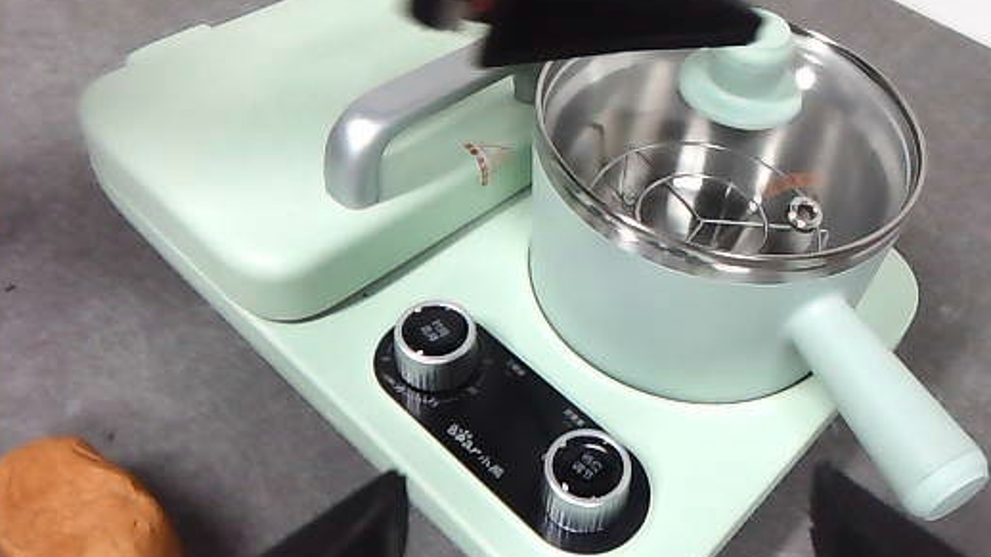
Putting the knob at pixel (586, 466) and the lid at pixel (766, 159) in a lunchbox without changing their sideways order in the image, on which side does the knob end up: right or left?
left
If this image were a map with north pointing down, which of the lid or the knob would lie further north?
the knob
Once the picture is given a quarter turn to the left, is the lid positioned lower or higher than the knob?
higher
